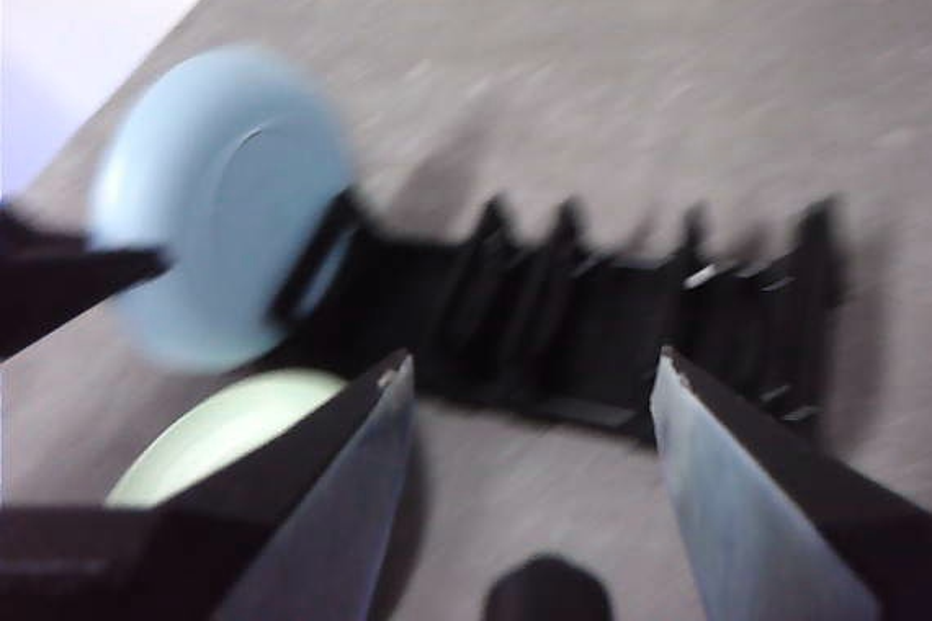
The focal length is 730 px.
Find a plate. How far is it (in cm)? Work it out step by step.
Location: (223, 170)
Edges: (147, 351), (276, 58)
Apparent size = sqrt((276 - 147)^2 + (351 - 58)^2) = 320 px
Actual size: about 17.4 cm
Distance from the camera = focal length * actual size / apparent size = 730 * 17.4 / 320 = 39.7 cm
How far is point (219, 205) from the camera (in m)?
0.38
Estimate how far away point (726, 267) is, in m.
0.42
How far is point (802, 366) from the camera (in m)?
0.31
